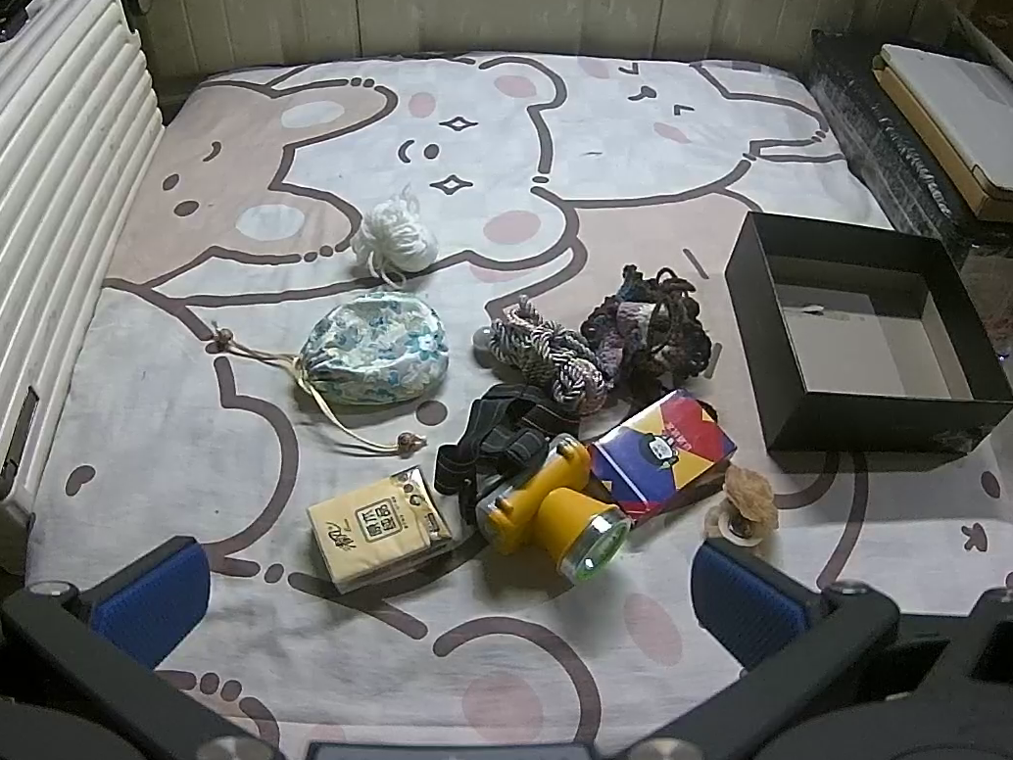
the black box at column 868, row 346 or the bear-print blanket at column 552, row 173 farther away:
the bear-print blanket
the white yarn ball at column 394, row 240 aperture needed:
6 centimeters
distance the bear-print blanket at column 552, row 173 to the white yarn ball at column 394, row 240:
19 centimeters
